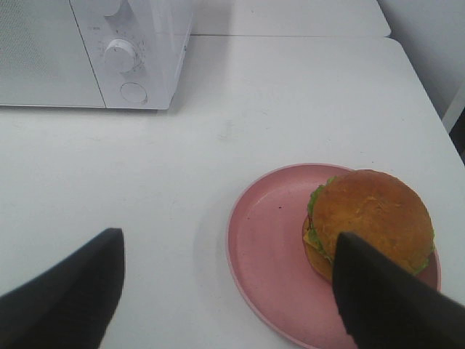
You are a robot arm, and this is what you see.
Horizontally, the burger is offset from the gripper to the right.
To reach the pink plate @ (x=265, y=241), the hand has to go right.
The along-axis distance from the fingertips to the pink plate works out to 23.4 centimeters.
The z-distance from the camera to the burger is 29.1 centimeters.
